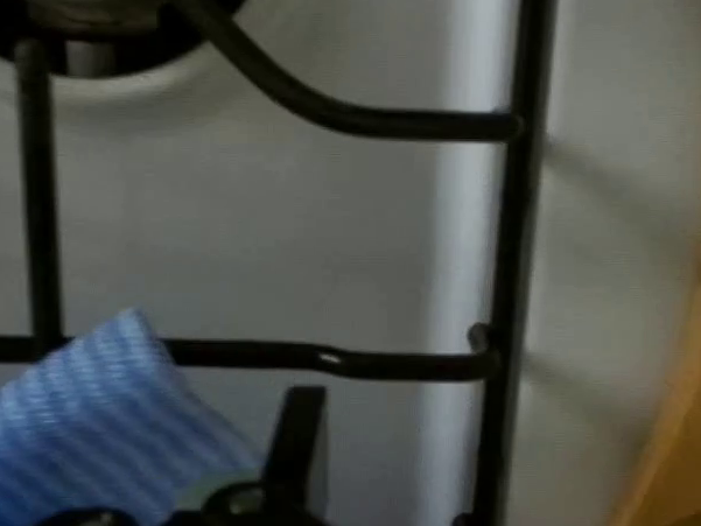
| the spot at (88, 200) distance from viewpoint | 0.244 meters |
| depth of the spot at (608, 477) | 0.238 meters |
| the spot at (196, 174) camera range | 0.244 meters |
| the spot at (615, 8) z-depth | 0.213 meters |
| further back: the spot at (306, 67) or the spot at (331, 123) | The spot at (306, 67) |
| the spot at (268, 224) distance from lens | 0.248 meters |
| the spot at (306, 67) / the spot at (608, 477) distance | 0.143 meters |
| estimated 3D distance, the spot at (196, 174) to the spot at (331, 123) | 0.066 meters |
